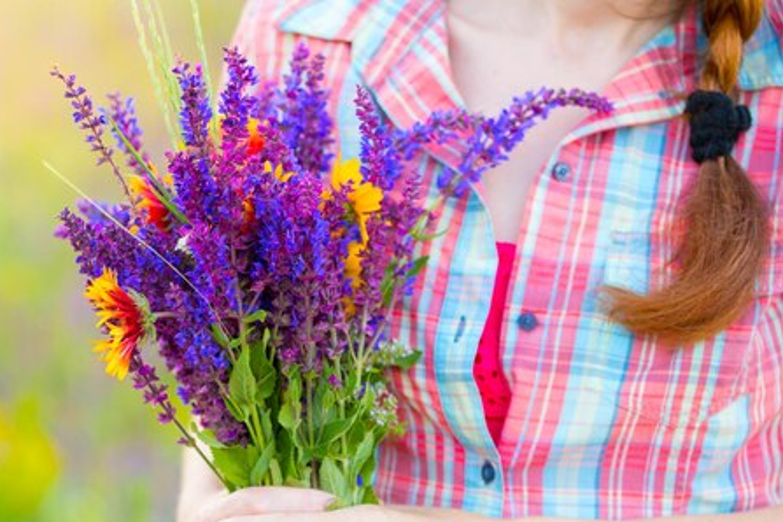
How broad is the black hair tie in m? 0.038 m
What's the camera's distance to the black hair tie in m? 1.149 m
